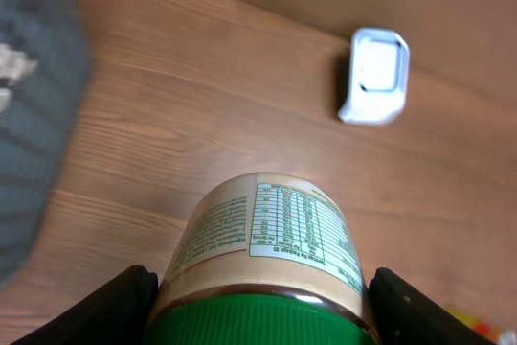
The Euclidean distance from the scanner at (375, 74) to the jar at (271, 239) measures 46.5 cm.
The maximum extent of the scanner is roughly 14.7 cm.
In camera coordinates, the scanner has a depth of 47.5 cm.
